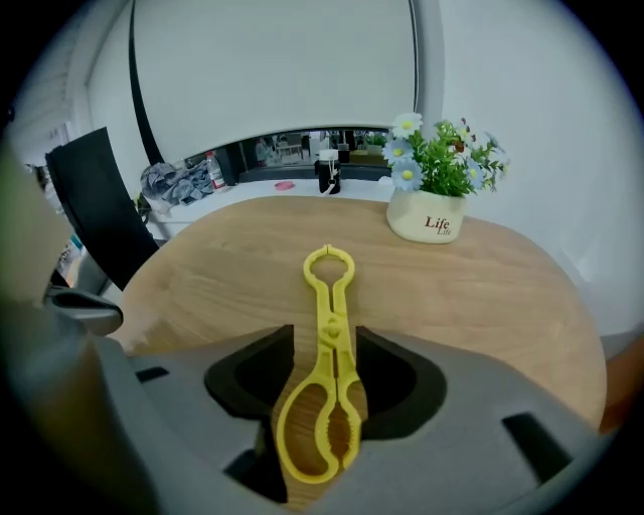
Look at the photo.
> Estimate the real-world distance between the white pot near [429, 223] and the surface at [345, 316]. Tell me briefly.
Estimated: 6.9 inches.
> Quick one: depth of the surface at [274, 337]? Tell me briefly.
Approximately 3.0 inches.
> Does the camera see the white pot near [429, 223] at a greater distance than the surface at [279, 207]?
no
> How much distance separates the camera from the surface at [345, 316]? Tell me briefly.
The camera is 5.1 inches from the surface at [345, 316].
> Give the depth of the surface at [194, 212] relative to the camera. Tell me briefly.
About 23.5 inches.
